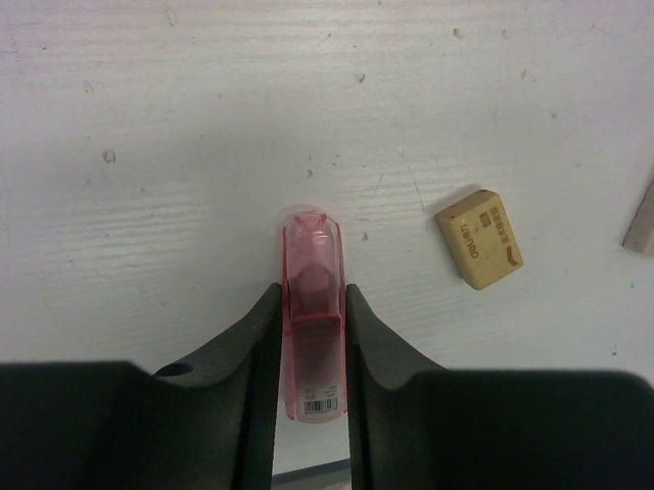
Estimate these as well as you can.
Work out how far the spot at pixel (215, 205) is from the camera's viewpoint. Measure in inches. No need to be exact. Don't use digits. five inches
The spot at pixel (16, 302) or the spot at pixel (573, 418), which one's closer? the spot at pixel (573, 418)
Is the spot at pixel (587, 276) more in the foreground than the spot at pixel (129, 263)? Return a boolean. false
How far into the scene is the spot at pixel (334, 311), counting from the camera (inches)? No need to be exact. Don't use digits. five inches
I want to know how far the spot at pixel (484, 282) is from the camera. Measure in inches. No need to be exact. Don't use digits. six inches
I need the actual distance from the spot at pixel (129, 263) to the spot at pixel (573, 418), not the on-screen one. Measure in inches. No need to be exact. Don't use digits. five inches
